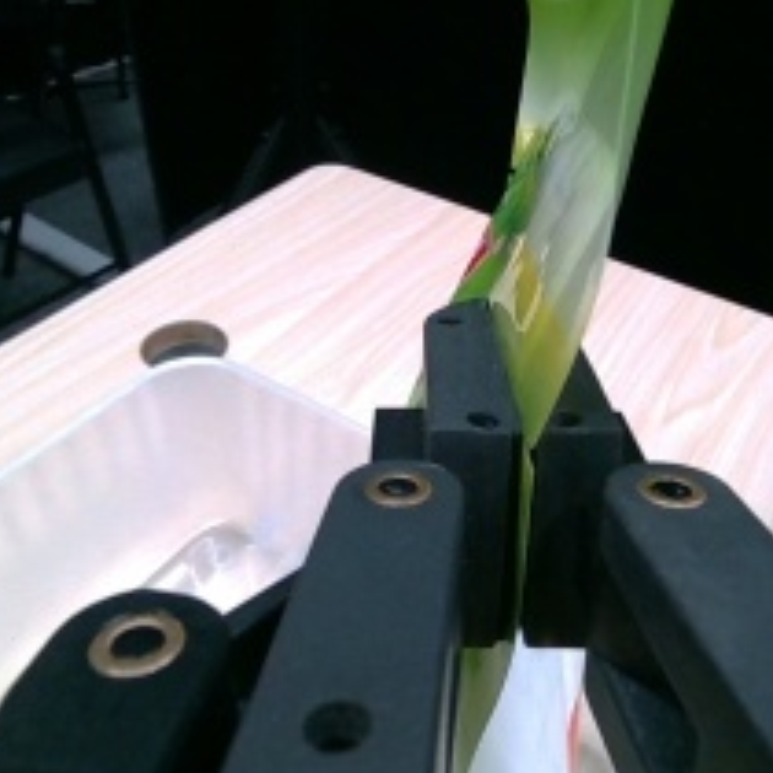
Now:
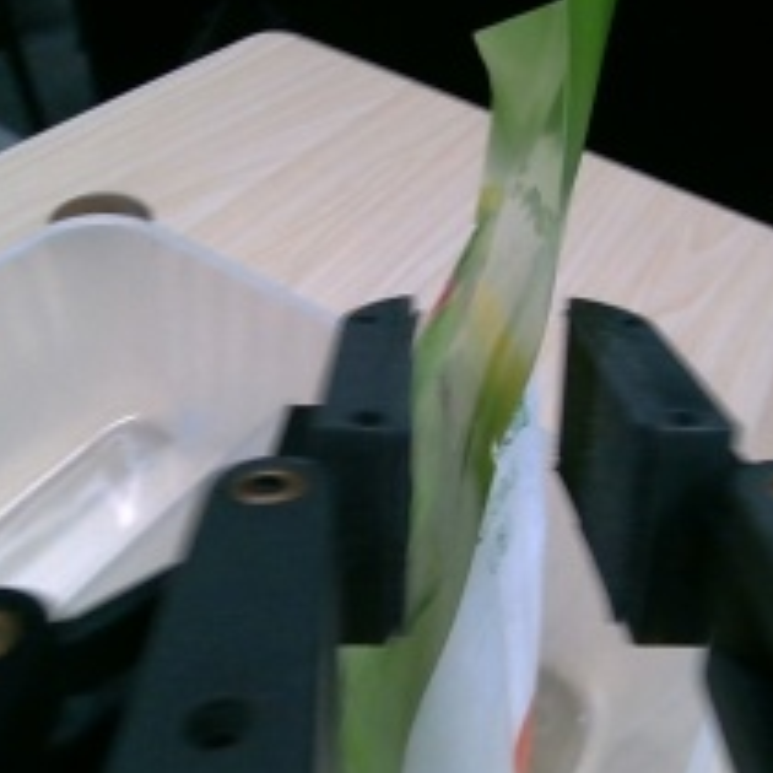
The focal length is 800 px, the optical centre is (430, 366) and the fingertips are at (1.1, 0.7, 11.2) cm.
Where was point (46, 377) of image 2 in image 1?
[147, 492]
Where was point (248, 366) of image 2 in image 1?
[313, 476]
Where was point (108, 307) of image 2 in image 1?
[198, 431]
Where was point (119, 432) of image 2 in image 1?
[206, 535]
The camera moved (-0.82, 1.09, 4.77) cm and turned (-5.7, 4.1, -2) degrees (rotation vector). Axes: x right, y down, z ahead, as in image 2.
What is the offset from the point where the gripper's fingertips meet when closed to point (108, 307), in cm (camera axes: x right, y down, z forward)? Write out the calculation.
Same point in image 1: (198, 431)
Lens distortion: small
Without the rotation = (198, 431) rotated by (5.7, -4.1, 2) degrees = (134, 343)
Parallax in y = 343 − 307 = 36 px
Pixels from centre = 343 − 366 = -23 px
Depth = (focal length × move down − pixels from centre × move ahead) ÷ parallax = (800 × 1.09 − (-23) × 4.77) ÷ 36 = (872 − (-109.71)) ÷ 36 = 981.71 ÷ 36 = 27.3 cm
Right of the camera = (x − centre x) × depth ÷ focal length = (108 − 430) × 27.3 ÷ 800 = -11.0 cm
Down from the camera = (y − centre y) × depth ÷ focal length = (307 − 366) × 27.3 ÷ 800 = -2.0 cm
Offset = (right, down, depth) − fingertips = (-11.0, -2.0, 27.3) − (1.1, 0.7, 11.2) = (-12.1, -2.7, 16.1) cm
Is that point where the fingertips would close? no
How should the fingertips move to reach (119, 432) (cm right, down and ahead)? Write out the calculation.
Same point in image 1: (206, 535)
Lens distortion: small
Without the rotation = (206, 535) rotated by (5.7, -4.1, 2) degrees = (142, 447)
Parallax in x = 142 − 119 = 23 px
Pixels from centre = 142 − 430 = -288 px
Depth = (focal length × move right − pixels from centre × move ahead) ÷ parallax = (800 × (-0.82) − (-288) × 4.77) ÷ 23 = (-656 − (-1373.76)) ÷ 23 = 717.76 ÷ 23 = 31.2 cm
Right of the camera = (x − centre x) × depth ÷ focal length = (119 − 430) × 31.2 ÷ 800 = -12.1 cm
Down from the camera = (y − centre y) × depth ÷ focal length = (432 − 366) × 31.2 ÷ 800 = 2.6 cm
Offset = (right, down, depth) − fingertips = (-12.1, 2.6, 31.2) − (1.1, 0.7, 11.2) = (-13.2, 1.9, 20.0) cm
Is that point where the fingertips would close? no
